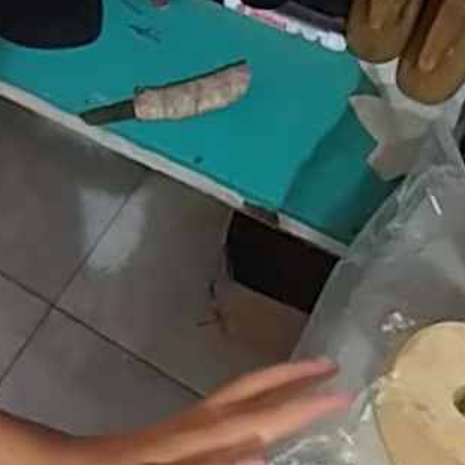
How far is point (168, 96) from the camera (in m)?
0.80
